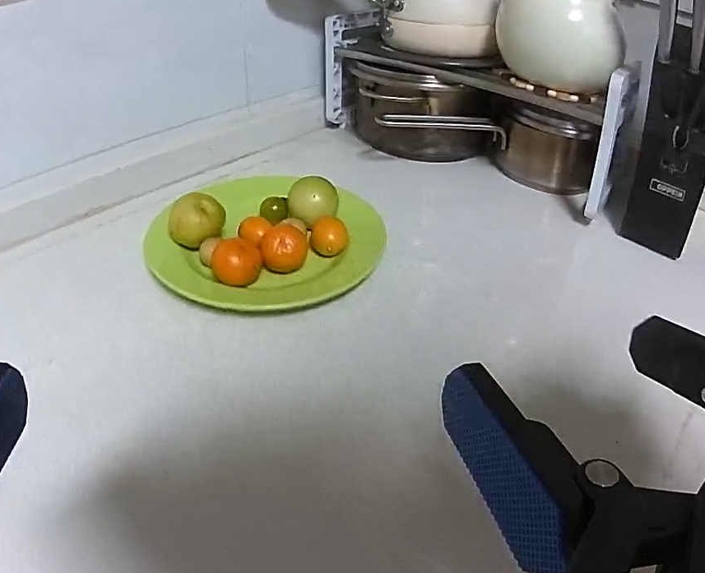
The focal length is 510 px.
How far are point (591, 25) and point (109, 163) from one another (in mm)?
550

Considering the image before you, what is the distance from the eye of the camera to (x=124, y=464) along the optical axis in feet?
0.90

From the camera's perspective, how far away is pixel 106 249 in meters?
0.45

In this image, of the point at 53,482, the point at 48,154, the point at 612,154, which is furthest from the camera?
the point at 612,154

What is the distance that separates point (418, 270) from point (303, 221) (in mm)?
117

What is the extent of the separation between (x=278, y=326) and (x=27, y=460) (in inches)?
8.31

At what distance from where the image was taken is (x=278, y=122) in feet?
2.15

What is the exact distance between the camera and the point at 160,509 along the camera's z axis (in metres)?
0.26

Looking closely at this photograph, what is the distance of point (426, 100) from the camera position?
23.06 inches

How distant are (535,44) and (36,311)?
0.56 metres

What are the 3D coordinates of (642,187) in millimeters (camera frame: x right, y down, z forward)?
(325, -93, 480)

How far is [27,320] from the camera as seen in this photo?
1.190 ft

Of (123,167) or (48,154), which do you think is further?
(123,167)

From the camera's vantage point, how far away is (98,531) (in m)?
0.24

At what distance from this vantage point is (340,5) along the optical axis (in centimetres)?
66.1

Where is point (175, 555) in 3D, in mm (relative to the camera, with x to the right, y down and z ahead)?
(-86, 150, 235)

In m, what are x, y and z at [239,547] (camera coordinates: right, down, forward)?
(-0.053, 0.144, 0.245)

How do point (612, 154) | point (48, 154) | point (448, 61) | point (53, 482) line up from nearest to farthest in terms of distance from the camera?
point (53, 482) < point (48, 154) < point (612, 154) < point (448, 61)

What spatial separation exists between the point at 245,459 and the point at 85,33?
1.435 feet

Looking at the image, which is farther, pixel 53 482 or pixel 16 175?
pixel 16 175

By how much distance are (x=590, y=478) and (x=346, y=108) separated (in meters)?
0.70

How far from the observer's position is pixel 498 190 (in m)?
0.59

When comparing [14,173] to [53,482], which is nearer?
[53,482]
